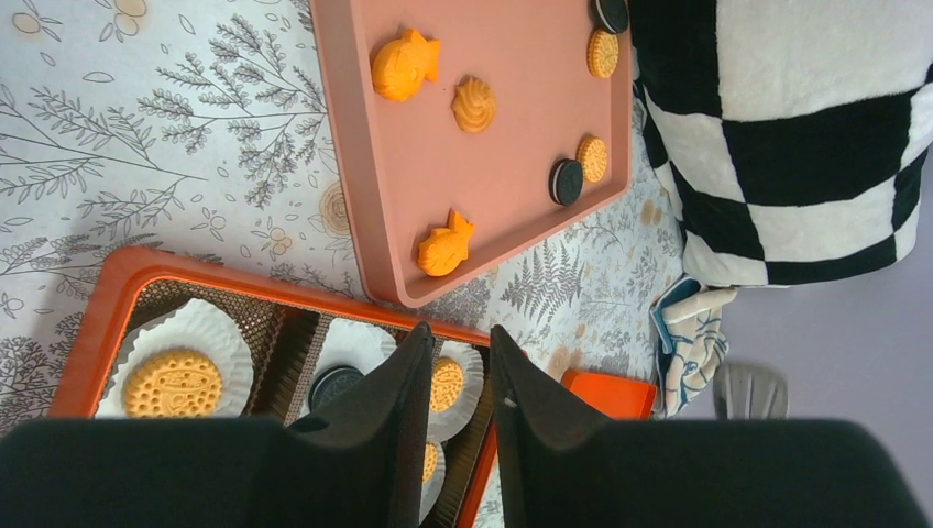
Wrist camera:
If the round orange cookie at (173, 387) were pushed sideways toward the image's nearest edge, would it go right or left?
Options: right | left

left

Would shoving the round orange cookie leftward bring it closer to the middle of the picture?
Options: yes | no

no

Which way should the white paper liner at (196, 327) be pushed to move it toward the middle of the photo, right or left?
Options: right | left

right

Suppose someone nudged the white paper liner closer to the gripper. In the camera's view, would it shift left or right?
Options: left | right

right

